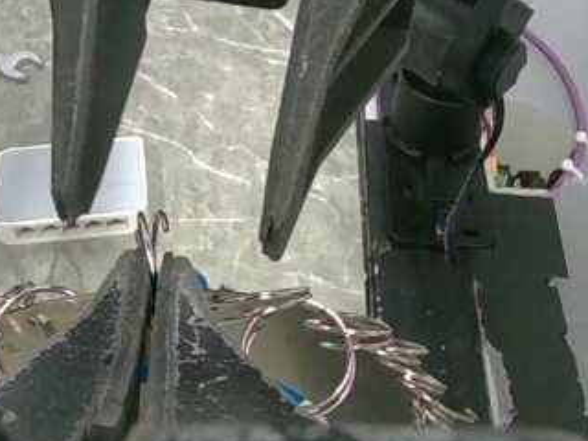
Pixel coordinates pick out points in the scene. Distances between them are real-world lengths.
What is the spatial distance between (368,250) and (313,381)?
116mm

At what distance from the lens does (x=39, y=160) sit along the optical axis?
53.4cm

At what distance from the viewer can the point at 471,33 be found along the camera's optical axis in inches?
18.28

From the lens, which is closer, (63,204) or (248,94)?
(63,204)

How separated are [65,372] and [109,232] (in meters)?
0.447

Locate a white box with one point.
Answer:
(26, 190)

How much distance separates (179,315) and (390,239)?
1.421 ft

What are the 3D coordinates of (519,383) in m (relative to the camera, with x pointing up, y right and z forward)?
(-0.093, 0.127, 0.481)

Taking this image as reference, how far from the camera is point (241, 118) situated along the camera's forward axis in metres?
0.605

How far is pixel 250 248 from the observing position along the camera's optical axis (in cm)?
53.1

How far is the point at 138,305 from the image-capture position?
113 mm

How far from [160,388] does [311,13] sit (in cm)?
9.4

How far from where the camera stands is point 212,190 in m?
0.560

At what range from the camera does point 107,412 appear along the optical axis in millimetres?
78

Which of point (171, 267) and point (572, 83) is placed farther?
point (572, 83)

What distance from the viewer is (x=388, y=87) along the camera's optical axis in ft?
1.974

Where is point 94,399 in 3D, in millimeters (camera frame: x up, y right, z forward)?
(-18, -21, 81)

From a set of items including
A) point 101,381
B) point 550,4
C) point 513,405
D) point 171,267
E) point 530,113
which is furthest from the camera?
point 550,4
